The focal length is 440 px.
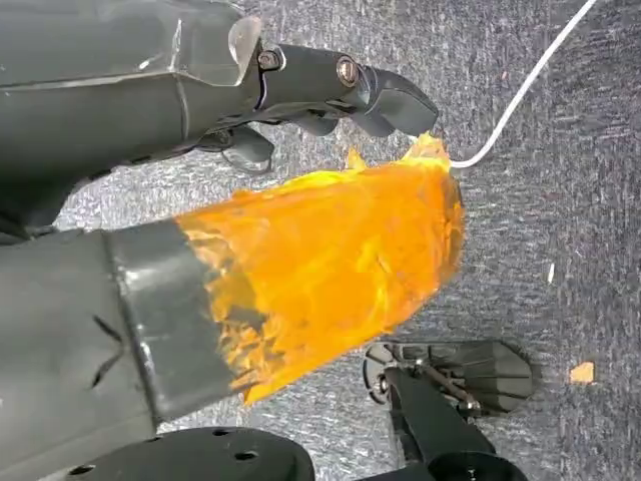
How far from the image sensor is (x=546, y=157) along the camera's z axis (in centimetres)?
56.5

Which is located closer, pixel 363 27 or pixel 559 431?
pixel 559 431

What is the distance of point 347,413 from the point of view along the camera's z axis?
71.6cm

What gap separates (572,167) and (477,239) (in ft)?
0.49

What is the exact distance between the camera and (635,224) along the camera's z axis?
20.23 inches

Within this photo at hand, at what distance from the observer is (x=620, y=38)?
53.1 cm

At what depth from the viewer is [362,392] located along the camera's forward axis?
2.305 ft

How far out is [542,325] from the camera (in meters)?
0.56

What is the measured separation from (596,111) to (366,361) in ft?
1.55

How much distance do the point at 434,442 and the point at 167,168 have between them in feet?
2.71

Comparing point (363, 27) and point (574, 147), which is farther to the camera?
point (363, 27)

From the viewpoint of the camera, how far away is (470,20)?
0.62m

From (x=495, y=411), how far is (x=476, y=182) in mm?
312

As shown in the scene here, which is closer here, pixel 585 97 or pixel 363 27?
pixel 585 97

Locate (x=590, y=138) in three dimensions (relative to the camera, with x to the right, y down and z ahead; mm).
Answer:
(339, -128, 541)

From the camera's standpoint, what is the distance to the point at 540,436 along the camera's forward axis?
1.828 ft

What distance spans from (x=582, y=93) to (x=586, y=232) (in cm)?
17.7

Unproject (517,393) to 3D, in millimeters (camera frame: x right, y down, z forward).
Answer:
(258, 200, 564)

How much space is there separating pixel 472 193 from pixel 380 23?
31.2 cm

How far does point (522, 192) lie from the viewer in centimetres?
57.9

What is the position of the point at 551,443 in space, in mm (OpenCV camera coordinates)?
(297, 261, 551)
